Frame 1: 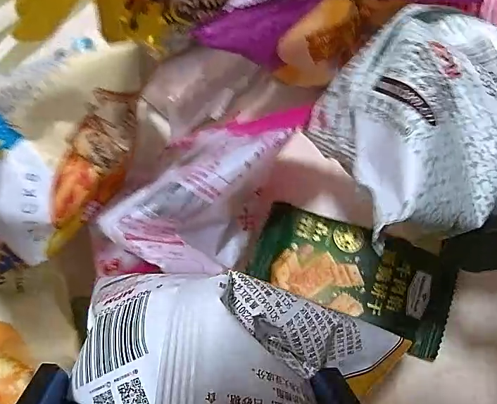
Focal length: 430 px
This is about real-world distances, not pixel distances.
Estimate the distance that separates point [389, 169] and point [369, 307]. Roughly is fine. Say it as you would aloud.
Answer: ten centimetres
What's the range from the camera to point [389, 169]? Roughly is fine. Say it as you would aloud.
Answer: eleven centimetres
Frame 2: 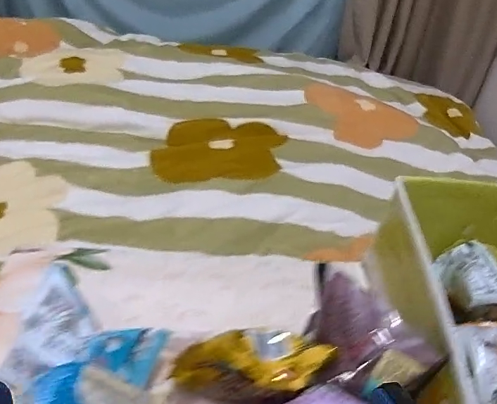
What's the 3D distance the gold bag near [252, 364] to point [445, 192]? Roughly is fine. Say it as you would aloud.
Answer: twenty-seven centimetres
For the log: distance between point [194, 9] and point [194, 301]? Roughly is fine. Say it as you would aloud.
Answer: one hundred twenty-nine centimetres
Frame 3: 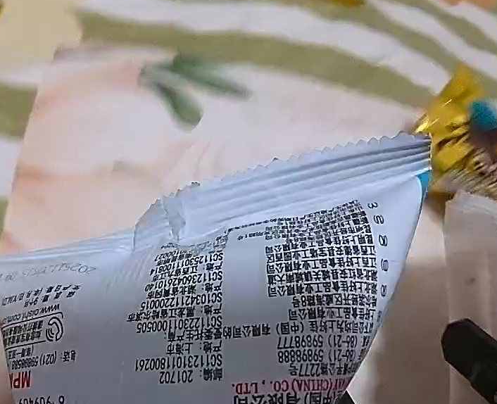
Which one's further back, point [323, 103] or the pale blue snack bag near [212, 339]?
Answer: point [323, 103]
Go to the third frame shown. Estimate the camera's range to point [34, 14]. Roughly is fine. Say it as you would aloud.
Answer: forty-five centimetres
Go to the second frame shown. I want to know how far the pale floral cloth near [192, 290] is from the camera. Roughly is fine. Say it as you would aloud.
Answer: forty-two centimetres
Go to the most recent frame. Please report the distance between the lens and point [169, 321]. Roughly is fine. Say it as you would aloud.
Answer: eight centimetres
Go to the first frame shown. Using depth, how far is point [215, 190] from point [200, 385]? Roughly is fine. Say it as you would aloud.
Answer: ten centimetres
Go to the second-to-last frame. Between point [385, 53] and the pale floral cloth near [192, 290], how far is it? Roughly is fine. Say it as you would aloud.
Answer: one hundred twenty-nine centimetres
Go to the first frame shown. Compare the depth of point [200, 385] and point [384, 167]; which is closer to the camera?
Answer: point [200, 385]
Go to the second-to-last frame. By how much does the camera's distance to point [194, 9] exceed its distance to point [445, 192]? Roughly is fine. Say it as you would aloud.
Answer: one hundred one centimetres
